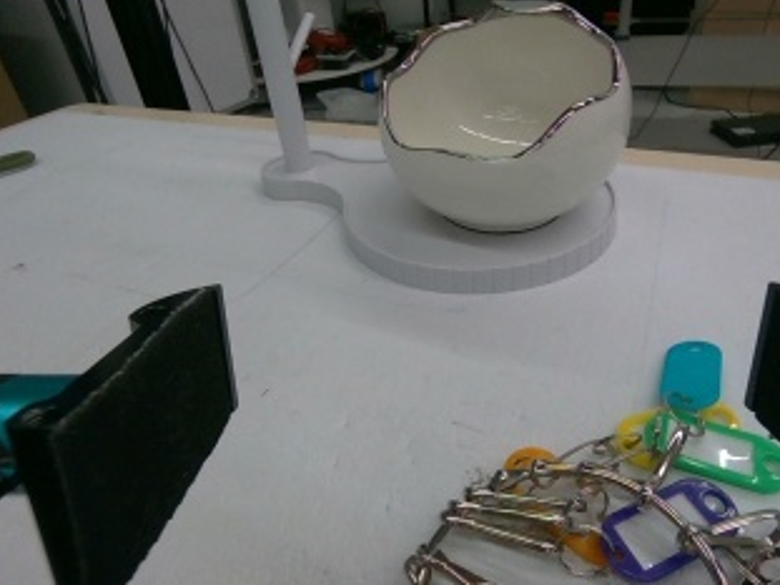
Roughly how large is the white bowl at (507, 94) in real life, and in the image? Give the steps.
True size ≈ 12.4 cm
Opposite edges: (389, 163), (626, 74)
Size in the image = √((626 - 389)² + (163 - 74)²) = 253 px
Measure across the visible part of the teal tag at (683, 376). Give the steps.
True size ≈ 2.1 cm
Opposite edges: (663, 376), (721, 376)
Size in the image = 721 - 663 = 58 px
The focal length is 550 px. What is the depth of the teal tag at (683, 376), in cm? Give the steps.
Depth = focal length · true size / size in the image = 550 · 2.1 / 58 = 19.9 cm
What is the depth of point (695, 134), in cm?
206.1
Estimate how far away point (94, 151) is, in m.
0.51
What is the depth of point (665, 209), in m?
0.34
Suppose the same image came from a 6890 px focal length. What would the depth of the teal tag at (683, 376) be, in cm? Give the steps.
Depth = focal length · true size / size in the image = 6890 · 2.1 / 58 = 249.5 cm
